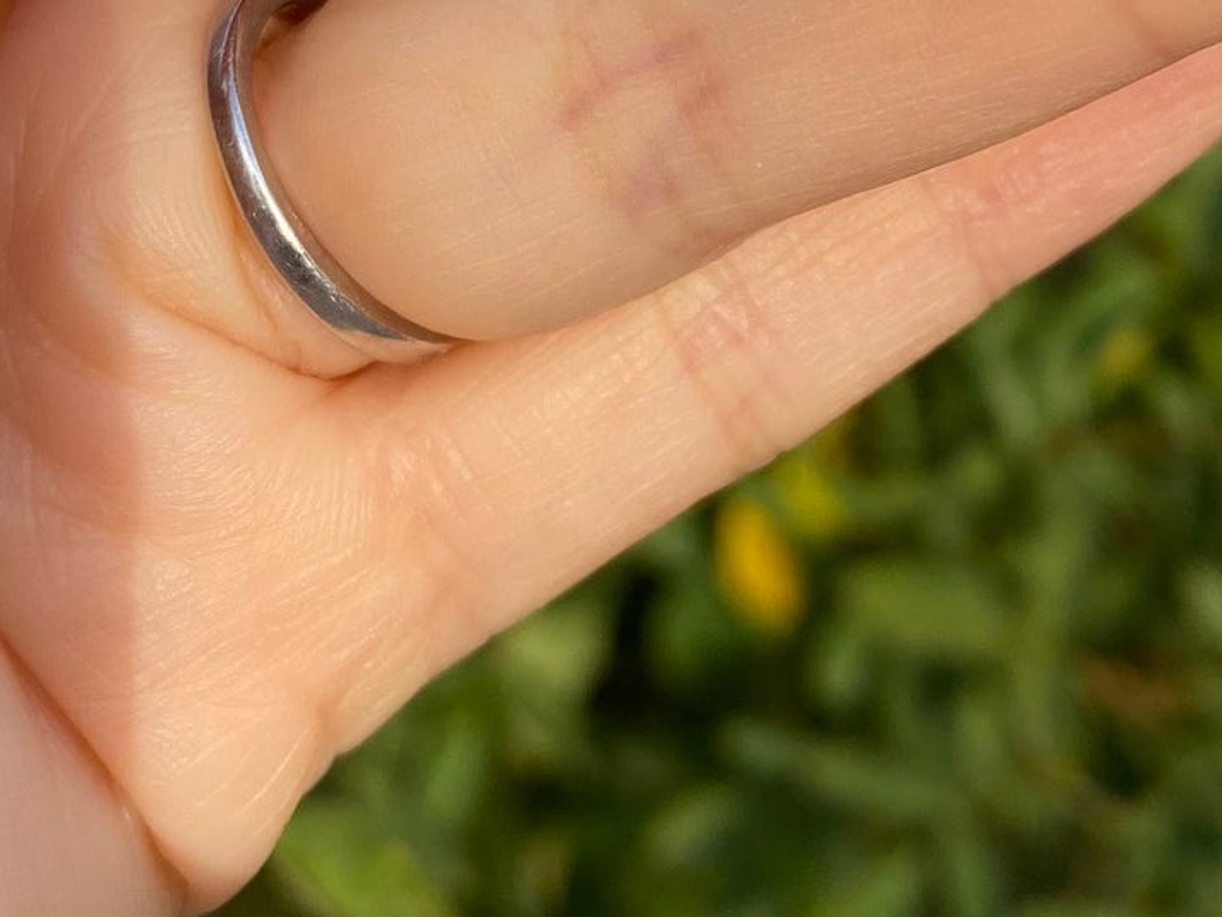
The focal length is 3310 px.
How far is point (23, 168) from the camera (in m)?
0.180
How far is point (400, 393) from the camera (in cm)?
18.8
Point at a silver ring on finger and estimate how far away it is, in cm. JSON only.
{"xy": [269, 194], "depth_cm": 17.3}
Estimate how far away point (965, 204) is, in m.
0.189
